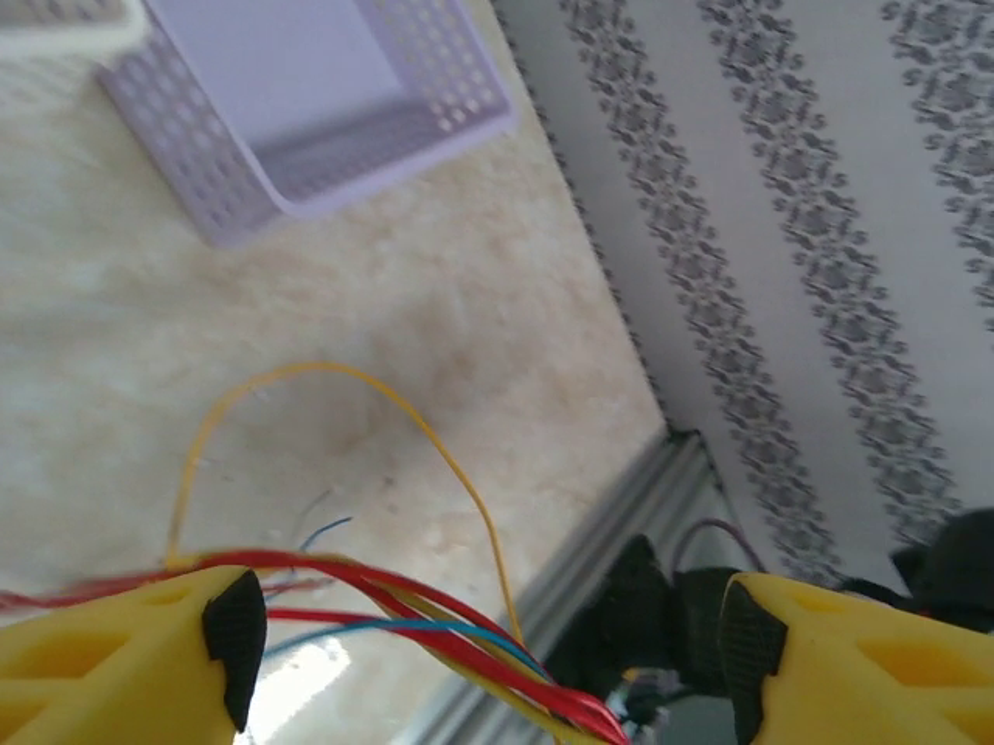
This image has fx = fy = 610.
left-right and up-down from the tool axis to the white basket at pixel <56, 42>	left by 17 cm and up by 9 cm
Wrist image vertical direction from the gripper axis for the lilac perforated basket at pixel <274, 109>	up
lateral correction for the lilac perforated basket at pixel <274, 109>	left
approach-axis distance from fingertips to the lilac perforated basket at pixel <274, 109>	37 cm
